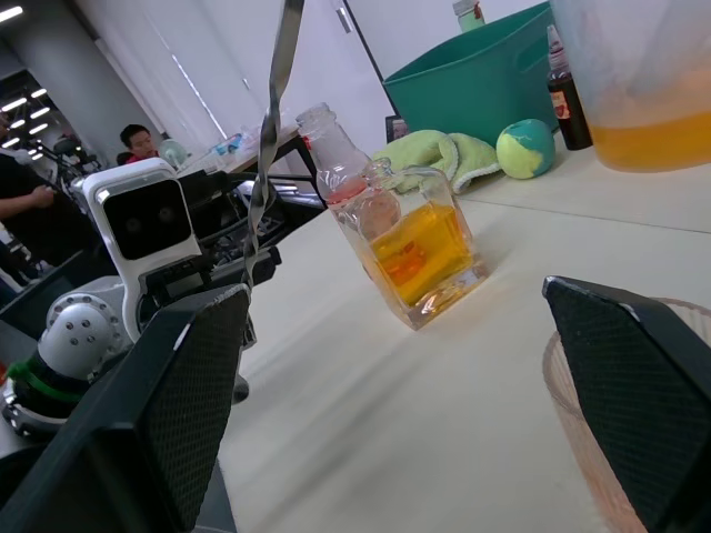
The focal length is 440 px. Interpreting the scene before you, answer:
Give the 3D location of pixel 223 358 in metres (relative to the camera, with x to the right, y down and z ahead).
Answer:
(-0.026, 0.019, 0.085)

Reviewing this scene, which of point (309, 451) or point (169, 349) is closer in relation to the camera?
point (169, 349)

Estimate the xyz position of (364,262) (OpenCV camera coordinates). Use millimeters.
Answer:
(7, 1, 391)

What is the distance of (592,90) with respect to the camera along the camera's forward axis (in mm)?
417

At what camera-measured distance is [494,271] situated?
0.40 m

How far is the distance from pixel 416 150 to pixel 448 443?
0.43m

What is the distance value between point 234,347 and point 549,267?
1.091ft

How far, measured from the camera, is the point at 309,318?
483 millimetres

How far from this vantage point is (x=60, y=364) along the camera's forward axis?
0.993ft

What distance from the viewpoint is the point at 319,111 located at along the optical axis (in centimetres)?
40.8

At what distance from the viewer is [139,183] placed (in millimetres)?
219

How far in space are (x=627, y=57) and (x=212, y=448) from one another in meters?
0.44

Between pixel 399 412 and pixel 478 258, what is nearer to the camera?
pixel 399 412

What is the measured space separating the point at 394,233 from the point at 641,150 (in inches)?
10.09

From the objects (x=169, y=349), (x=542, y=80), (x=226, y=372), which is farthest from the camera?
(x=542, y=80)

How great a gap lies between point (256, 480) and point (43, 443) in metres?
0.15

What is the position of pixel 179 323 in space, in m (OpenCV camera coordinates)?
(-0.029, 0.010, 0.070)

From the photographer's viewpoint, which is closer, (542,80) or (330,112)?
(330,112)

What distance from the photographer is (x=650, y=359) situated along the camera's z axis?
0.216 ft

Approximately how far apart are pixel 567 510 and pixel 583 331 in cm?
17.1

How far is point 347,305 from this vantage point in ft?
1.53

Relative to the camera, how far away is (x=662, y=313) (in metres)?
0.07

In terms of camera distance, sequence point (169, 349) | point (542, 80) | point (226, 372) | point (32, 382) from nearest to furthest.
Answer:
point (169, 349) < point (226, 372) < point (32, 382) < point (542, 80)
